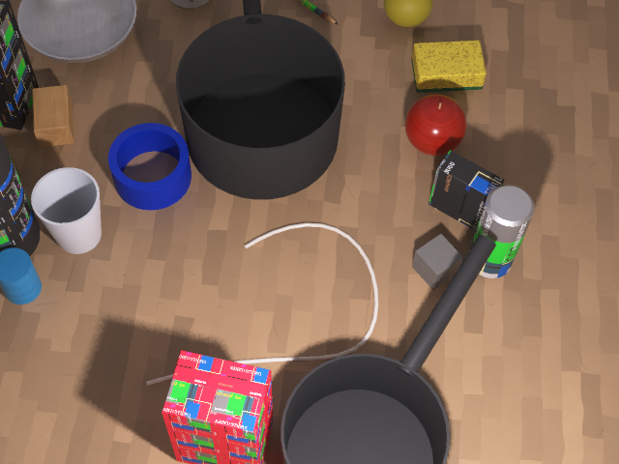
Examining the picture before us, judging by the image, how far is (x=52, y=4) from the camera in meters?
1.420

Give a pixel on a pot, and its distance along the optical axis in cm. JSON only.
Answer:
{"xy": [261, 103], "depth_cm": 135.8}

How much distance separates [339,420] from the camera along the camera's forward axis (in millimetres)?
1153

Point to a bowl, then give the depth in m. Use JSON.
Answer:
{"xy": [75, 27], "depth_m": 1.413}

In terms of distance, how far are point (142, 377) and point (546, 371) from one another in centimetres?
45.7

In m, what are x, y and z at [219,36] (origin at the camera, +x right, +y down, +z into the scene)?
(-0.111, -0.241, 1.294)

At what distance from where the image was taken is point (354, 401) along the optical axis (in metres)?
1.164

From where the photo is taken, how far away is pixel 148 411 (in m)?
1.159

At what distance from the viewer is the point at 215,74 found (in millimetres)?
1348

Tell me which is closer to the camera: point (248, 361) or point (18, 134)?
point (248, 361)

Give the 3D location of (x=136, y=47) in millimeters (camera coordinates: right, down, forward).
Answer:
(-231, -246, 1404)

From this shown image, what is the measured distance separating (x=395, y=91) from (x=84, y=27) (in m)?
0.427

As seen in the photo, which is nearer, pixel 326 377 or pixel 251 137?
pixel 326 377

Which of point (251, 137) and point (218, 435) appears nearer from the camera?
point (218, 435)

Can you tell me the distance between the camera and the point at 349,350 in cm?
119.3

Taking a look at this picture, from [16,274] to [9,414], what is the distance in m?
0.154

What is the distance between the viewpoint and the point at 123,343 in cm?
119.7

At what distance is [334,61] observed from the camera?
4.175ft

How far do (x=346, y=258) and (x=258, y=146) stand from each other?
191 millimetres
